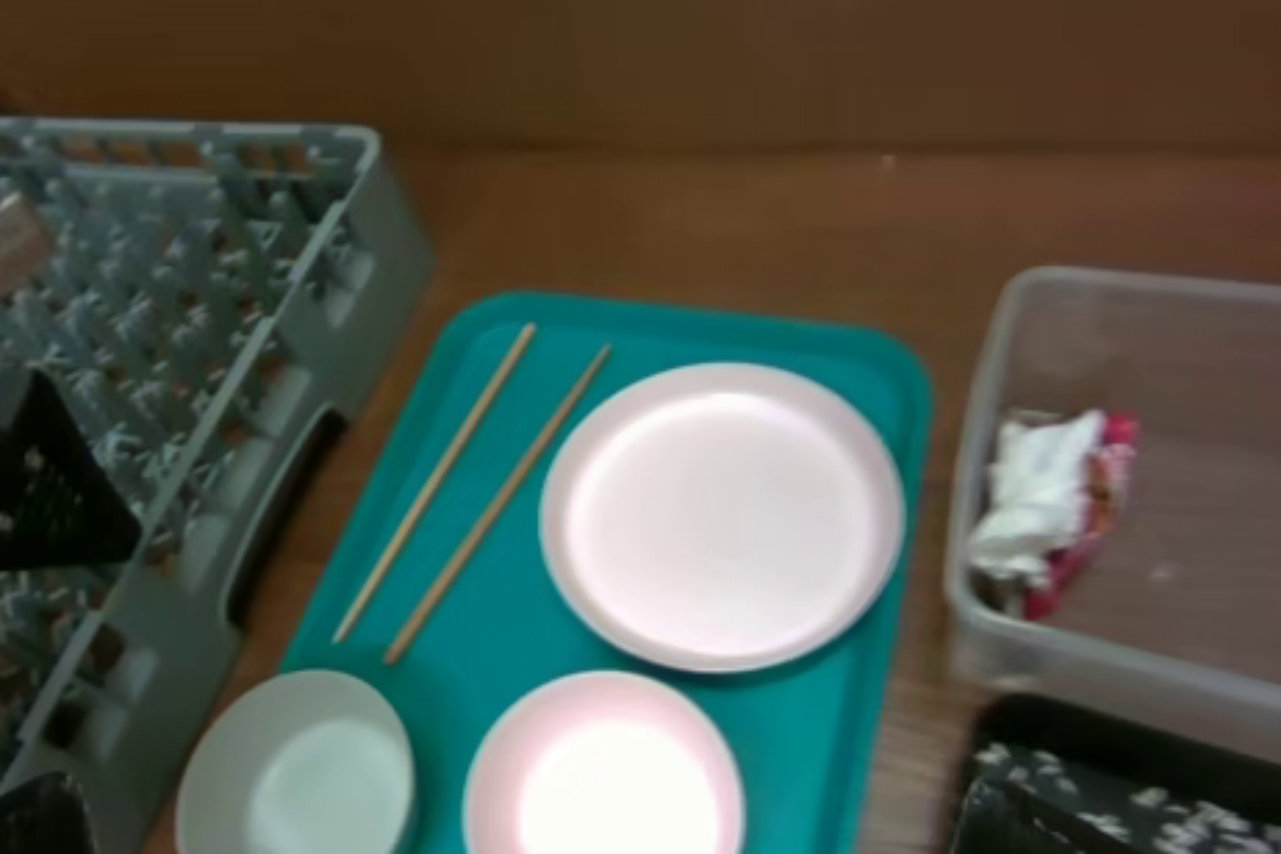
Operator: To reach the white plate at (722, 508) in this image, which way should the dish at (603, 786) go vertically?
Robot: up
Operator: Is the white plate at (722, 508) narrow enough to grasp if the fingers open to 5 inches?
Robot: no
